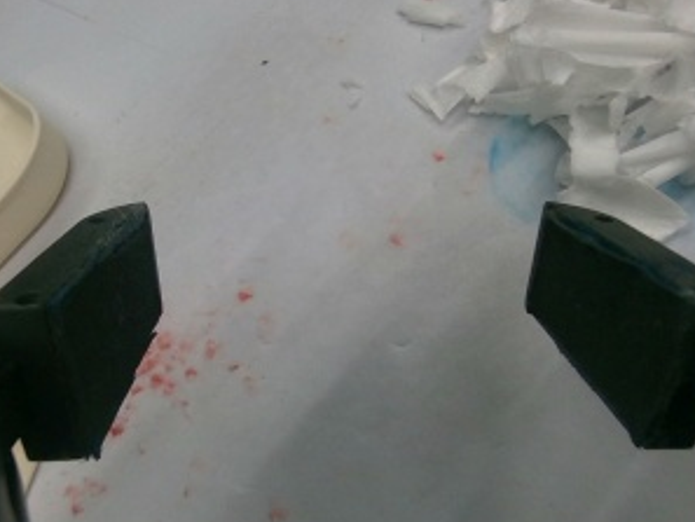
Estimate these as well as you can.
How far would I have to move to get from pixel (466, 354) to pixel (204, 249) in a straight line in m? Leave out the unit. 0.085
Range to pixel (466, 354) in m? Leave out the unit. 0.122
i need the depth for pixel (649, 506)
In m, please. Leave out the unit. 0.100
